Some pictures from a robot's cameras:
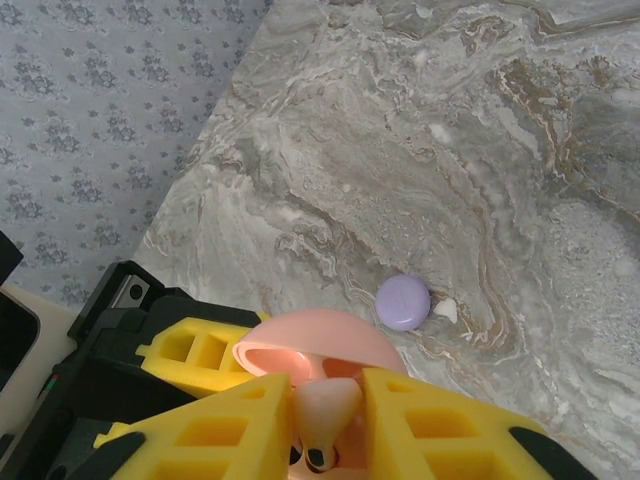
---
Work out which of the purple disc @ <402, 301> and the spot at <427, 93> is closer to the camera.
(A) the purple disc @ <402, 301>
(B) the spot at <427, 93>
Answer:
A
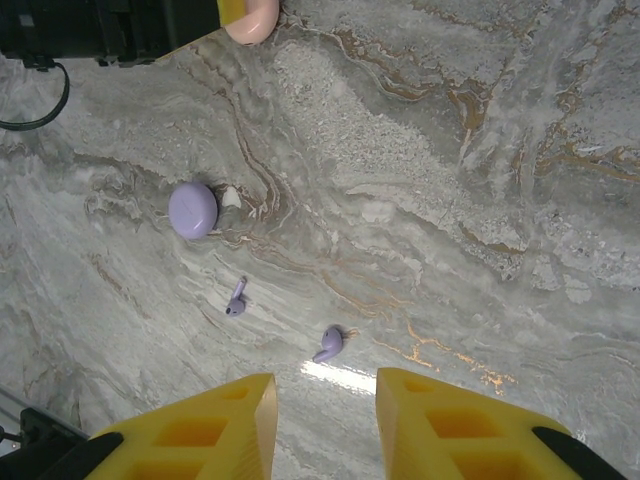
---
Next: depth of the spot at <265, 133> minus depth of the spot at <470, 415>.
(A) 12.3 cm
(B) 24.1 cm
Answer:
B
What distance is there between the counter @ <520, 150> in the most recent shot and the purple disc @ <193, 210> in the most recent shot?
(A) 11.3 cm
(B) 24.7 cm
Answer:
B
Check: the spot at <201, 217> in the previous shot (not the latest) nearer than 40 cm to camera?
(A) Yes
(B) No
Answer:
B
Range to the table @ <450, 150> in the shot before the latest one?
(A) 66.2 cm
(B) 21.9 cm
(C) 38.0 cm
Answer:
C
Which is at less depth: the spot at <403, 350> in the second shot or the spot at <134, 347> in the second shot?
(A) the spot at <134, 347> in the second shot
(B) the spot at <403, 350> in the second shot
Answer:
B
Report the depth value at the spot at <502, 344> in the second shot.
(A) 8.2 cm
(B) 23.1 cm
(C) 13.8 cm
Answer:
B
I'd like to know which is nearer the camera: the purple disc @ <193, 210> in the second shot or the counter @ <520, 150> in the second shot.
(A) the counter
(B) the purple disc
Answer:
A
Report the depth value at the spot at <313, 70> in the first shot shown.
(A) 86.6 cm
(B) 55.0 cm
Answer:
B
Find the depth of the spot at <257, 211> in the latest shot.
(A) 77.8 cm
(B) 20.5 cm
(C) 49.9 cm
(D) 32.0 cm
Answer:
D
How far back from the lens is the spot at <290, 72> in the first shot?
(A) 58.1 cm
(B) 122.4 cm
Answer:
A
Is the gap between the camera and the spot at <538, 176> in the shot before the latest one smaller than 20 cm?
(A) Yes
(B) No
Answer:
B
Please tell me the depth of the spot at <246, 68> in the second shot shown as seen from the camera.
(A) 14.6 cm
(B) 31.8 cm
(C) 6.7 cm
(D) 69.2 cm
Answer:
B
